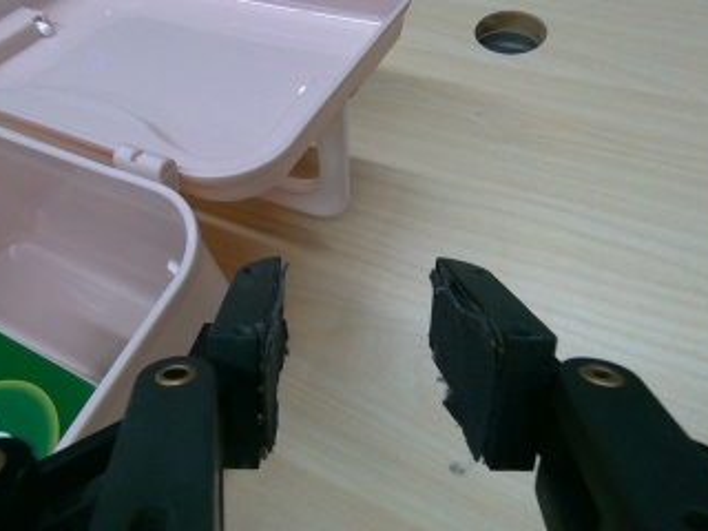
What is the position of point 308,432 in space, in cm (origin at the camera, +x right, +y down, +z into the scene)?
(-2.2, 8.0, 22.9)

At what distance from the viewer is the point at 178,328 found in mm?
136

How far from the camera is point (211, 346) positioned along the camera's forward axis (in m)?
0.07

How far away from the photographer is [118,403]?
4.36 inches

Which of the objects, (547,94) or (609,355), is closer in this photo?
(609,355)

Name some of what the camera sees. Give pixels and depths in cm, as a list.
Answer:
- lid [180,76]: 22.7 cm

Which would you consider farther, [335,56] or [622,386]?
[335,56]

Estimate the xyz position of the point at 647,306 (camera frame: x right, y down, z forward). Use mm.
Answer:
(144, 20, 249)

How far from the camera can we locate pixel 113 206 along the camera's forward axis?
0.17 m

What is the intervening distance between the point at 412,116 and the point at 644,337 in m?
0.19

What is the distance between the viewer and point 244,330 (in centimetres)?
7.3

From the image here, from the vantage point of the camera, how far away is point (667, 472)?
53 millimetres

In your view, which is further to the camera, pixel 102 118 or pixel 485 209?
pixel 485 209

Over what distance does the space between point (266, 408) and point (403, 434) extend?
0.16 metres

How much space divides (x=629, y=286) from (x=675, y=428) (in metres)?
0.22

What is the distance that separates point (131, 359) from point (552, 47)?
345 mm

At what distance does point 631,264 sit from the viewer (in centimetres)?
26.0

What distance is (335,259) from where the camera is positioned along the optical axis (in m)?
0.27
